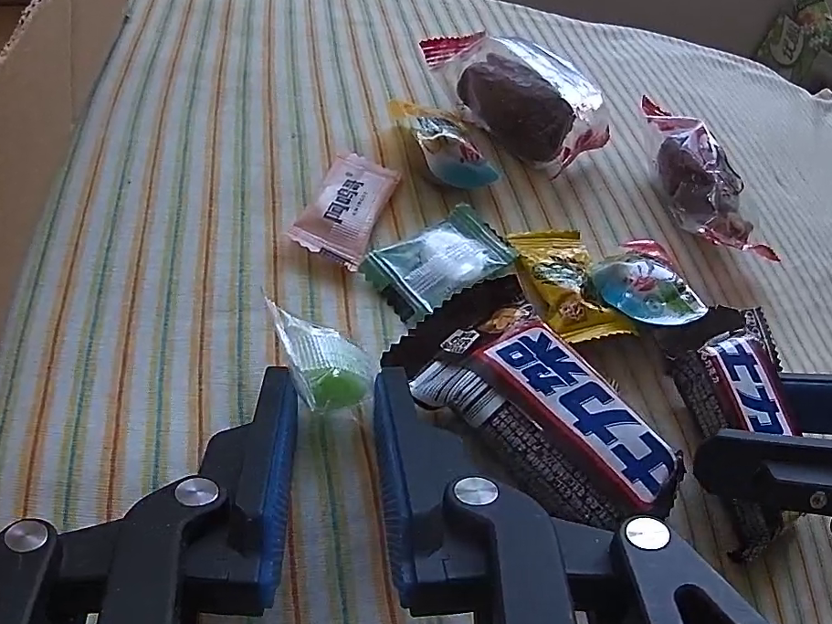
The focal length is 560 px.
Prompt: If arms enter from the left and right edges of the photo and the nearer arm always does the grasp, should the left arm take the yellow packet at (566,282)?
1. yes
2. no
Response: 2

Prompt: The brown cake is not as close as the pink candy at (347,209) to which side edge of the photo, right or left?
1. right
2. left
Response: 2

Prompt: Excluding the object nearer the right edge of the view, which one remains, the yellow packet at (566,282) or the pink candy at (347,209)?
1. the yellow packet
2. the pink candy
Response: 2

